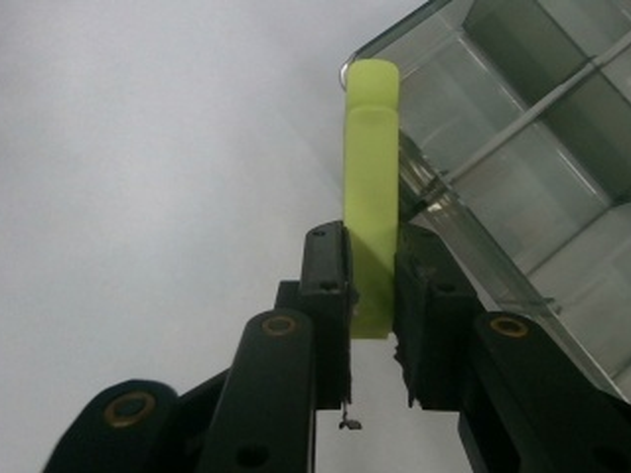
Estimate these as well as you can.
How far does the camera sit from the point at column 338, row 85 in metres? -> 0.176 m
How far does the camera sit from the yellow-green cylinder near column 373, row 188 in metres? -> 0.085 m
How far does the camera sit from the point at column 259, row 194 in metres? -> 0.172 m
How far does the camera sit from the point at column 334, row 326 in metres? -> 0.072 m
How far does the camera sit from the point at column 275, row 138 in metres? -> 0.175 m
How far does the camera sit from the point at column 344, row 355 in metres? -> 0.073 m
